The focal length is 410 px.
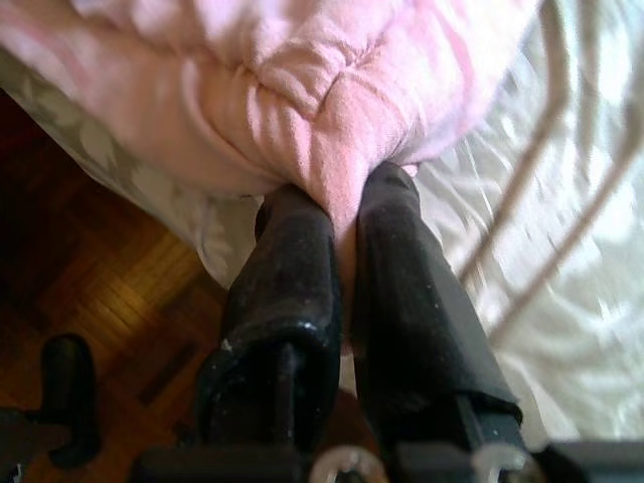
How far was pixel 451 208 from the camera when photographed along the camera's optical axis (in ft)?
0.87

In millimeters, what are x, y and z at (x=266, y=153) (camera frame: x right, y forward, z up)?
(-11, 82, 18)

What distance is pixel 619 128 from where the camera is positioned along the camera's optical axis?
0.28m

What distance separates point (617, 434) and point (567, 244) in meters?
0.14

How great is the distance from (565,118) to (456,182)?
0.303ft

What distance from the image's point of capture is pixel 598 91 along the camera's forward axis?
0.913ft

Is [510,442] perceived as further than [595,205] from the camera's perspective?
No

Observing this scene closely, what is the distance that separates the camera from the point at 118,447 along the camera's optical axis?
63.7 centimetres

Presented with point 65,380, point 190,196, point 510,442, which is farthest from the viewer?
point 65,380

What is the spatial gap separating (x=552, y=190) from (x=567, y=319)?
0.291 ft

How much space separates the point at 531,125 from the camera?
0.27 m

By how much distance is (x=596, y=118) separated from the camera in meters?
0.28

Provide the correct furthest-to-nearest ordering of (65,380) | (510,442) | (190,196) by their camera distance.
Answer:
(65,380)
(190,196)
(510,442)

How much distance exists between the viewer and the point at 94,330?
0.66m

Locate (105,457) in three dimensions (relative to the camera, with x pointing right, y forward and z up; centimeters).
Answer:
(-33.7, 63.5, -34.4)

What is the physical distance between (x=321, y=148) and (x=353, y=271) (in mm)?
24

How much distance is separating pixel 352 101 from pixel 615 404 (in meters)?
0.32

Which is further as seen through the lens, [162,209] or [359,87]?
[162,209]

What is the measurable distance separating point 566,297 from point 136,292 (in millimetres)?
618

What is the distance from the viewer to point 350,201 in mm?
68

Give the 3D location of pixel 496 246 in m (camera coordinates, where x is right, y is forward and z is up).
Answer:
(0.120, 0.269, -0.004)

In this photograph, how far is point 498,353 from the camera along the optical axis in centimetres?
26.9

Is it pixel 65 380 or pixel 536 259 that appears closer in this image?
pixel 536 259
